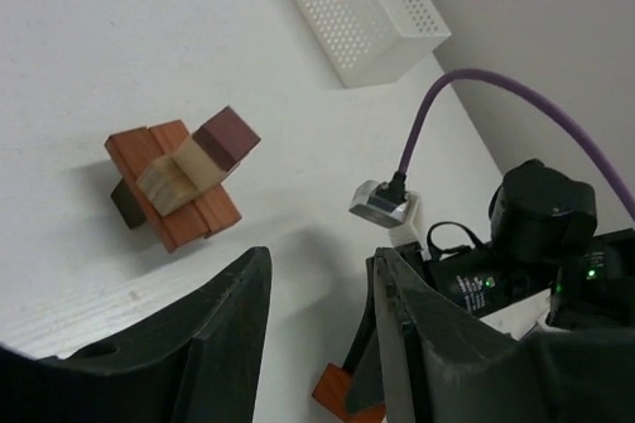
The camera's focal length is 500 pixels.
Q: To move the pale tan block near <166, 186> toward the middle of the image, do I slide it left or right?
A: right
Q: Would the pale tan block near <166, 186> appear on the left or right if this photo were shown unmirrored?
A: left
